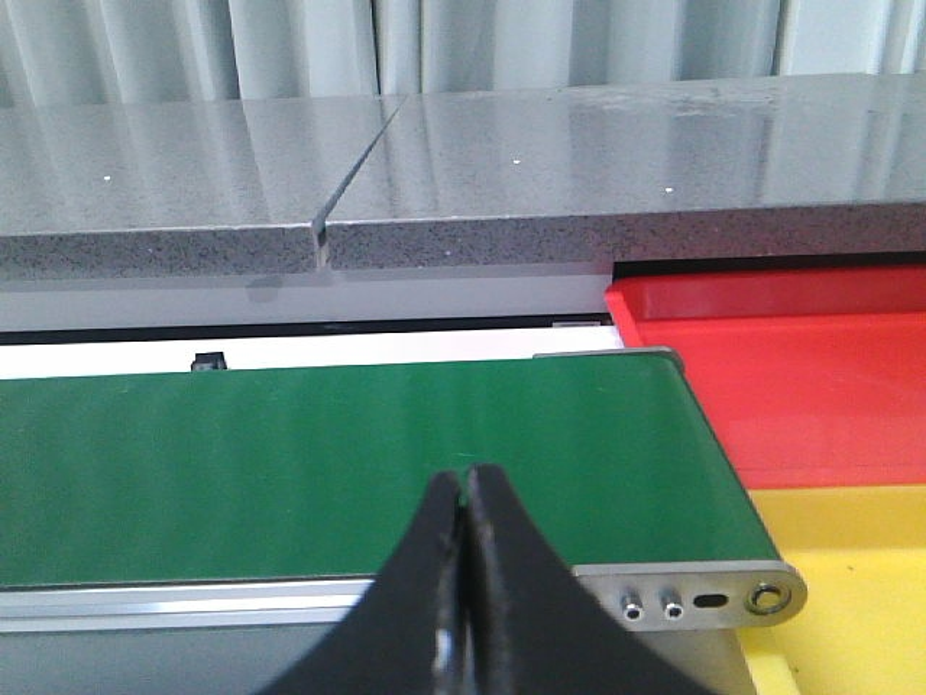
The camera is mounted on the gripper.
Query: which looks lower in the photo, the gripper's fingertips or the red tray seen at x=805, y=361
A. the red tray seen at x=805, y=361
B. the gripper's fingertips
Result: B.
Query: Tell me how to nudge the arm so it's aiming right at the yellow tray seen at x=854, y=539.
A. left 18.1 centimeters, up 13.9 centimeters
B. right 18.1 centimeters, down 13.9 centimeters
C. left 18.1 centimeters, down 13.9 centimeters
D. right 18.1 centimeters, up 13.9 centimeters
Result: B.
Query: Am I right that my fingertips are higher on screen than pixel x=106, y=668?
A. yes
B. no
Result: A.
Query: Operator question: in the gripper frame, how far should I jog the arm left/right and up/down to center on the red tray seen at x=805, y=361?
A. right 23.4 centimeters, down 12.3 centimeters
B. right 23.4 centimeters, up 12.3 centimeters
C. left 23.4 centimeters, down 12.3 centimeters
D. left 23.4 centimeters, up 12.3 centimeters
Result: A.
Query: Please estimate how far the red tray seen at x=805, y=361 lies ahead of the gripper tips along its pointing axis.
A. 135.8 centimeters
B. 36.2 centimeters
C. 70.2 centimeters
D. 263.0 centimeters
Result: B.
